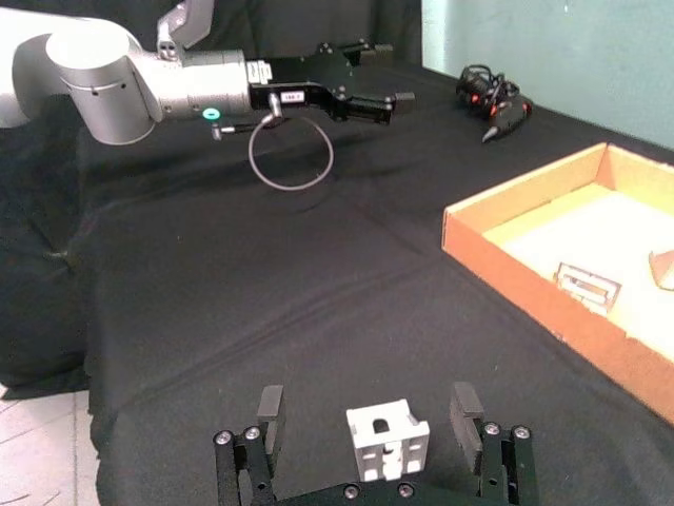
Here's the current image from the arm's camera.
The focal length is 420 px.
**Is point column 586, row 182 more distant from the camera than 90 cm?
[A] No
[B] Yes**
A

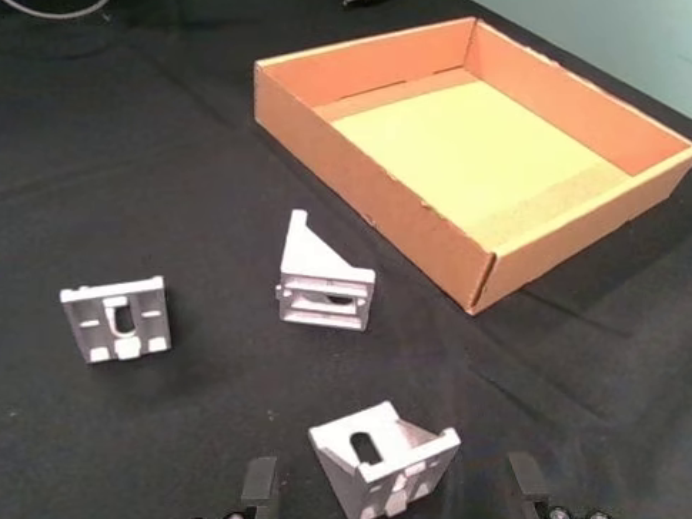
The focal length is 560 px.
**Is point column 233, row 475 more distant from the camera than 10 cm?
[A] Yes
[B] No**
A

